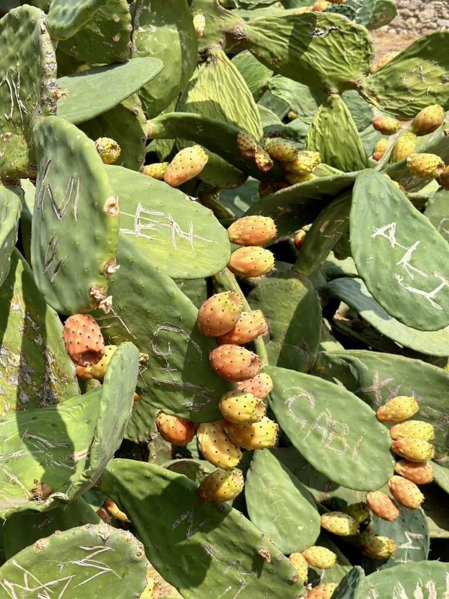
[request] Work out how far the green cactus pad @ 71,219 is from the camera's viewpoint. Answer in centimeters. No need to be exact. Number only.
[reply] 130
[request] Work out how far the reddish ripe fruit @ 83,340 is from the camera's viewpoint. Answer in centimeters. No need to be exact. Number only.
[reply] 127
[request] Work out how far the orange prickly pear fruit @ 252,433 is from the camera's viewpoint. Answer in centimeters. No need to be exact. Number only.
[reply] 156
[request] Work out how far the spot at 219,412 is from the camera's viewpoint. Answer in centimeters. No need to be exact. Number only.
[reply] 152
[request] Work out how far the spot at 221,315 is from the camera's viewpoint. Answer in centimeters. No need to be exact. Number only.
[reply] 145
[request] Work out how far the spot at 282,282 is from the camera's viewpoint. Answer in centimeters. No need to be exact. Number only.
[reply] 206
